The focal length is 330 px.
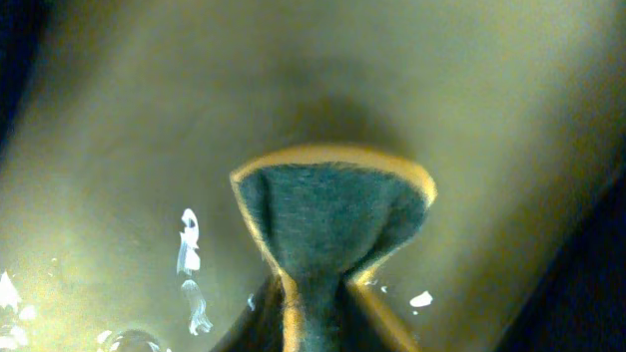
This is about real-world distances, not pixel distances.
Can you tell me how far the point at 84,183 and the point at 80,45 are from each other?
4.3cm

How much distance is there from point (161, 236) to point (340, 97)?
0.239 feet

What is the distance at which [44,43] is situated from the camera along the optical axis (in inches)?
3.78

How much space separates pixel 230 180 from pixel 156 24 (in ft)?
0.17

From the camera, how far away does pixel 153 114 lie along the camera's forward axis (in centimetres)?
9.9

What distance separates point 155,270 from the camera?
10.7 cm

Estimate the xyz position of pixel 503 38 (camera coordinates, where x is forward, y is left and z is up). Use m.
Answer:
(0.095, -0.056, 0.041)

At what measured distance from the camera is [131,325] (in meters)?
0.11

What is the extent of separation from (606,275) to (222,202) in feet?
0.37

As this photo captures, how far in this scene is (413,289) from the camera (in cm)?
10.7

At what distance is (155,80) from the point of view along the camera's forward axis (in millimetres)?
98

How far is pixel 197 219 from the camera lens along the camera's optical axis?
0.10 metres

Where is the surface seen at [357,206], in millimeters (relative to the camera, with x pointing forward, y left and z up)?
(95, -13, -9)

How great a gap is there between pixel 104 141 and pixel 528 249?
0.14 m

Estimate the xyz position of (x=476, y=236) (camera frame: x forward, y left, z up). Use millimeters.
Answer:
(104, -53, -20)

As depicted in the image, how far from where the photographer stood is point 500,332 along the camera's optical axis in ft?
0.35

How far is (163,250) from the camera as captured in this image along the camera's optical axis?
0.347 ft

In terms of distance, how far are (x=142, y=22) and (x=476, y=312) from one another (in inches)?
5.50
